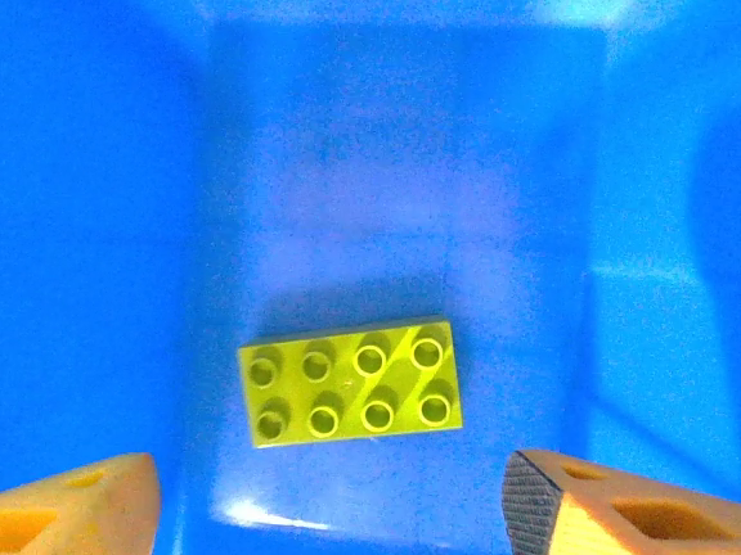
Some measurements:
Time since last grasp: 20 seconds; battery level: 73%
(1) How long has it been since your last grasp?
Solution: It has been 20 seconds since my last grasp.
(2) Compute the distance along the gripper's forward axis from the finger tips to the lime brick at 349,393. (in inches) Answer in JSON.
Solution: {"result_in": 2.2}
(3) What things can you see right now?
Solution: I can see a yellow-green toy brick in a blue container, and the orange tips of my two gripper fingers.
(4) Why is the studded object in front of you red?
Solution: The studded object isn't red; it is yellow-green.
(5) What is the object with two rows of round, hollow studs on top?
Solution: It is a toy building brick.
